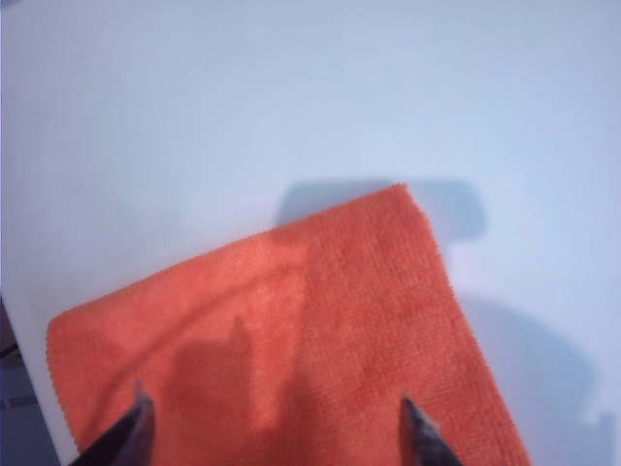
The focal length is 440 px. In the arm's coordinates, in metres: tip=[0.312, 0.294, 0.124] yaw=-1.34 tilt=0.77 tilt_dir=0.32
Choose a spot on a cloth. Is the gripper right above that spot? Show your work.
Cloth: pixel (291, 321)
Spot straight below the gripper: (310, 372)
Error right in the picture ≈ -0.008 m
Error up in the picture ≈ 0.018 m
Picture right, in the arm's axes = (cos(yaw), sin(yaw)) = (cos(-1.34), sin(-1.34)) = (0.229, -0.973)
Picture up, in the arm's axes = (-sin(yaw), cos(yaw)) = (0.973, 0.229)
Move = error right × picture right + error up × picture up = -0.008 × (0.229, -0.973) + 0.018 × (0.973, 0.229) = (0.016, 0.012) m
New position = tip + move = (0.312, 0.294) + (0.016, 0.012) = (0.328, 0.306) m
Distance to move = √(0.016² + 0.012²) = 0.02000 m
Lined up (within 0.02 m)? 0.02000 ≥ 0.02, so no
